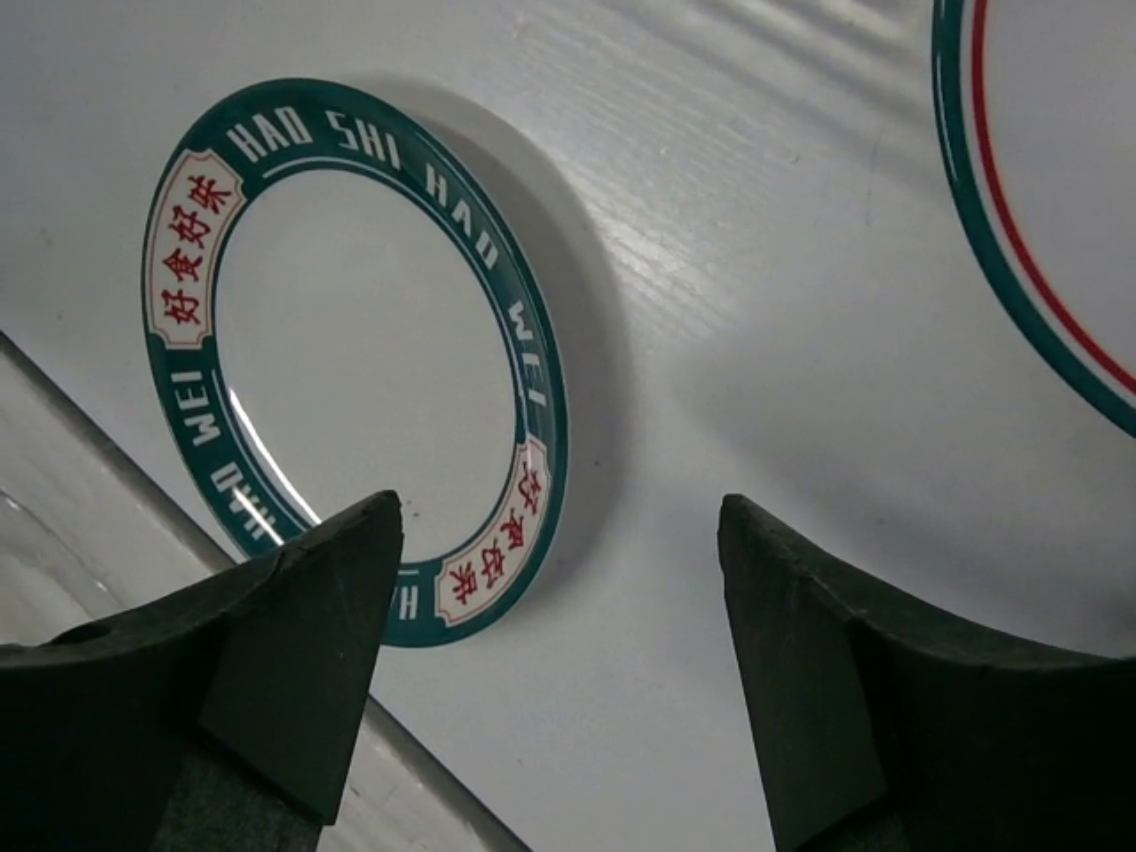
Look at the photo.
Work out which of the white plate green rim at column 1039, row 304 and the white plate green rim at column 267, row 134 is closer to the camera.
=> The white plate green rim at column 1039, row 304.
